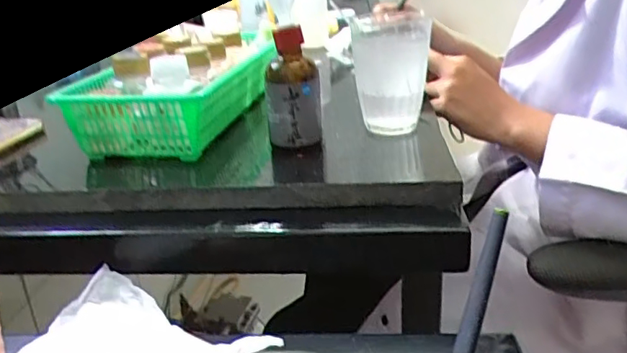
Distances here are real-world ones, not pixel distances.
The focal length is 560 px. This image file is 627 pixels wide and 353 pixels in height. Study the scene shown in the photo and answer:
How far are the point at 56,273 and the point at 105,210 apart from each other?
0.053m

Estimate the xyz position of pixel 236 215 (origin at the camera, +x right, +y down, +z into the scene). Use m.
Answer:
(-0.054, 0.027, 0.398)

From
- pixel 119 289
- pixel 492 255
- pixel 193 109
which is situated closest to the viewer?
pixel 492 255

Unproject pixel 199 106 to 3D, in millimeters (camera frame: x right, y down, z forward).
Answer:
(-85, -52, 424)

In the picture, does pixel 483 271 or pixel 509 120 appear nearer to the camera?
pixel 483 271

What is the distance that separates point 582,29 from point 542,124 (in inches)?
3.94

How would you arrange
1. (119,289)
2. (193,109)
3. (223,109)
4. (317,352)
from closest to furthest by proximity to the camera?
(317,352), (119,289), (193,109), (223,109)

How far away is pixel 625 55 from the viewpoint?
20.79 inches

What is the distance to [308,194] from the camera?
392mm

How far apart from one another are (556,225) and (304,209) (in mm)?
292

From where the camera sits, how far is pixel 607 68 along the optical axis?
545mm

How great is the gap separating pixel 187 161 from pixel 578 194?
13.82 inches

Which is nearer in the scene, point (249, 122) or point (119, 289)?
point (119, 289)

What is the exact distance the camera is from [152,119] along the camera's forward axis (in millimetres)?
432

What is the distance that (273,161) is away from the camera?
45.1 centimetres

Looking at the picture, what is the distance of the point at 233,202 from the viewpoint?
1.303 ft

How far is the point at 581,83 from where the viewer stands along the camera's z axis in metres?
0.576

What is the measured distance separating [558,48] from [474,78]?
8.8 centimetres

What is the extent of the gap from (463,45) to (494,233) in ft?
2.161

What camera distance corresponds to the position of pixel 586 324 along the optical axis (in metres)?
0.621

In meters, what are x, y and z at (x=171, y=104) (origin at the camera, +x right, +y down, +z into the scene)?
(-0.105, -0.054, 0.419)

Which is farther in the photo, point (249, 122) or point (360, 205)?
point (249, 122)

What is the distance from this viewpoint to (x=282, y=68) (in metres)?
0.429
